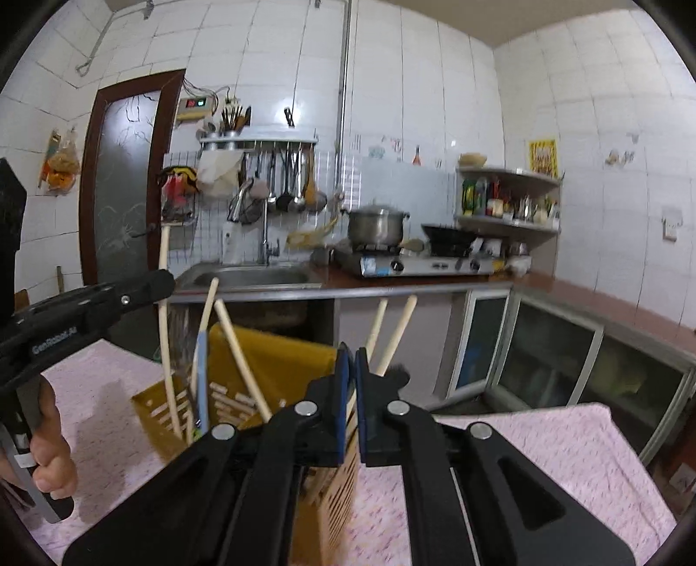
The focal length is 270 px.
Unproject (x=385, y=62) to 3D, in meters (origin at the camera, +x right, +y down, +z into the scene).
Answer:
(0.226, -1.400, 1.231)

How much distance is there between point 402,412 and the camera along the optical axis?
0.250 feet

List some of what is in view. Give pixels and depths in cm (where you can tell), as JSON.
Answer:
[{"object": "pink patterned cloth", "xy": [565, 443]}, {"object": "basket", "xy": [278, 356], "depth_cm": 16.6}, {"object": "stick", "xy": [162, 248]}]

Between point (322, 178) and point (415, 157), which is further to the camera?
point (415, 157)

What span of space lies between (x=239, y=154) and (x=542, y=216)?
170.4 centimetres

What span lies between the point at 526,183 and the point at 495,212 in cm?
35.4

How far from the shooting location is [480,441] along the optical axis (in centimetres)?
6.1

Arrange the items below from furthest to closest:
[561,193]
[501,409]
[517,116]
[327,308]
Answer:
[517,116] → [561,193] → [501,409] → [327,308]

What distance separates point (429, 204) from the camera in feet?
5.120

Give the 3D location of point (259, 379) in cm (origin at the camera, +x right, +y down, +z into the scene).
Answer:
(-6.4, 6.6, 17.5)

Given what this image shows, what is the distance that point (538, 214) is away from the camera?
1.283 m

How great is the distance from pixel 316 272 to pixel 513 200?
136.1 cm

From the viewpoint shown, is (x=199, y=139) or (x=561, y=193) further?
(x=561, y=193)

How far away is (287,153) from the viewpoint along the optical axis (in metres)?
1.166

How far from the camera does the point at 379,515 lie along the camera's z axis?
6.79 inches

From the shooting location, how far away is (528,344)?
3.556 ft

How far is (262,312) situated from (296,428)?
2.853 feet

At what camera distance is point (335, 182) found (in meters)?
1.324
